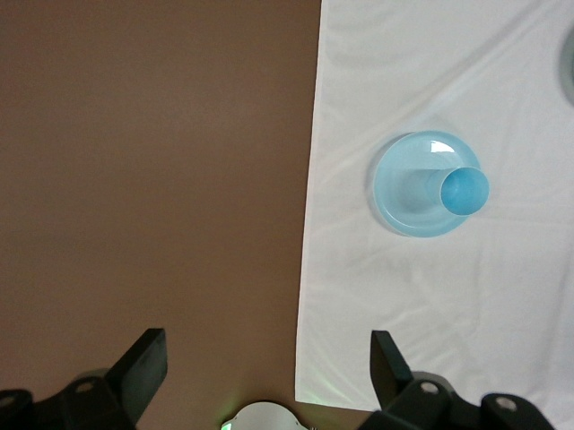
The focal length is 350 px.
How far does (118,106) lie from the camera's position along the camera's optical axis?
608mm

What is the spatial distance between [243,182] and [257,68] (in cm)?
19.4

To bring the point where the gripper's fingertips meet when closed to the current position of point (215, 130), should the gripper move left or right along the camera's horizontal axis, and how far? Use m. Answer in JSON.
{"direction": "left", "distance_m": 0.119}

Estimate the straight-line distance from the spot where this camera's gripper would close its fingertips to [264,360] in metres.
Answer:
0.571

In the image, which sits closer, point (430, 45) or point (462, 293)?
point (430, 45)

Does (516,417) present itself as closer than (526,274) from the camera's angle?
Yes

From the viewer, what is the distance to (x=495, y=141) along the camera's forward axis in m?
0.585

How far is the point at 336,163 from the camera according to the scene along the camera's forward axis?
1.989 feet

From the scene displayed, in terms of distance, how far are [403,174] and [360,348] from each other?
0.343 metres

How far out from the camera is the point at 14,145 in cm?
63.0

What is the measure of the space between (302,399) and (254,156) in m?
0.495

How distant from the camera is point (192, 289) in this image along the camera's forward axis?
66.8 centimetres

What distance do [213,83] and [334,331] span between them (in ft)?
1.656

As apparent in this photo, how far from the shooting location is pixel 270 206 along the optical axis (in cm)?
62.8

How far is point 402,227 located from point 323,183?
16.2 centimetres

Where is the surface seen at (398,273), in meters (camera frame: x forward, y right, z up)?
(0.639, 0.200, -0.101)

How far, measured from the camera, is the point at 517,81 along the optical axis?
0.564 m

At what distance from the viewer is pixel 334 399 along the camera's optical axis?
69.8cm

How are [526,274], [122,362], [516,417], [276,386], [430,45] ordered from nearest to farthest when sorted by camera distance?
1. [516,417]
2. [122,362]
3. [430,45]
4. [526,274]
5. [276,386]

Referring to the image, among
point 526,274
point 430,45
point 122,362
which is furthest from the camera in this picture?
point 526,274

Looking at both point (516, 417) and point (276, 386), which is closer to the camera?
point (516, 417)

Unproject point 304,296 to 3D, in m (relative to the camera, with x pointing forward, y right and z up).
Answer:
(0.658, 0.028, -0.148)

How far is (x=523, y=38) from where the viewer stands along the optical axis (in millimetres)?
552

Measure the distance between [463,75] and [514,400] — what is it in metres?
0.596

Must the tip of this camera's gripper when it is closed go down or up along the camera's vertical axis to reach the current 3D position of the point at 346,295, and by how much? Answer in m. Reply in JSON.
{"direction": "down", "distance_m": 0.081}

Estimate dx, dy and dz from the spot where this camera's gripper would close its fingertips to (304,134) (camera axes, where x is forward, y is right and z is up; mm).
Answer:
(436, 36, 208)

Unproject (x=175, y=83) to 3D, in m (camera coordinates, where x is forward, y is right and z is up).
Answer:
(0.596, -0.197, 0.233)
